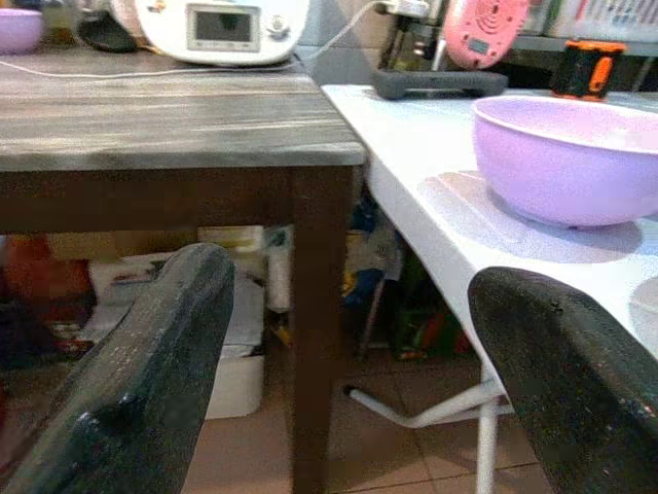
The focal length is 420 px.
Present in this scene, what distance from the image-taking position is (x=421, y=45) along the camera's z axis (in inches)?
28.97

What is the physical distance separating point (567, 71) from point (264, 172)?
0.57 meters

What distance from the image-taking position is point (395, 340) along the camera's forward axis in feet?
3.50

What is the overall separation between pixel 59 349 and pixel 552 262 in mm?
1198

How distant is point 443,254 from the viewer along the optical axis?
10.42 inches

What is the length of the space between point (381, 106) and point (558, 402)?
0.55 metres

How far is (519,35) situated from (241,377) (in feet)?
2.76

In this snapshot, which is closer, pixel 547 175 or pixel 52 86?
pixel 547 175

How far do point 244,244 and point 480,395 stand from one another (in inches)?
25.92

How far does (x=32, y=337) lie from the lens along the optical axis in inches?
40.65

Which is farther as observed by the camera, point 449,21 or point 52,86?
point 449,21

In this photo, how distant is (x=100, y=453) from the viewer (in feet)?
0.17

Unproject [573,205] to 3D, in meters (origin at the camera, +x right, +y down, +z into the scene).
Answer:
(0.141, -0.024, 0.245)

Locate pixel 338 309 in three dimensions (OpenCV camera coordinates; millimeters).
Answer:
(7, 81, 537)

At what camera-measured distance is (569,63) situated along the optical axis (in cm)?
68.1

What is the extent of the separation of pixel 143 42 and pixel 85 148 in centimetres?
62.9

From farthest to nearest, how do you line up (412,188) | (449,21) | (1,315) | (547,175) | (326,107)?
(1,315)
(449,21)
(326,107)
(412,188)
(547,175)

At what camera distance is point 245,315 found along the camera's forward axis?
2.864ft

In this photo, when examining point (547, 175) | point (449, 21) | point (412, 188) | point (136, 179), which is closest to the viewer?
point (547, 175)

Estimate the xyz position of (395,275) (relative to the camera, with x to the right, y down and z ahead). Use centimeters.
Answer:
(12.6, 6.0, 84.8)

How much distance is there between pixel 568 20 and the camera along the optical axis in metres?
0.73

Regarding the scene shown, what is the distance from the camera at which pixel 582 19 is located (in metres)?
0.73

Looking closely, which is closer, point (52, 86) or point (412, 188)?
point (412, 188)
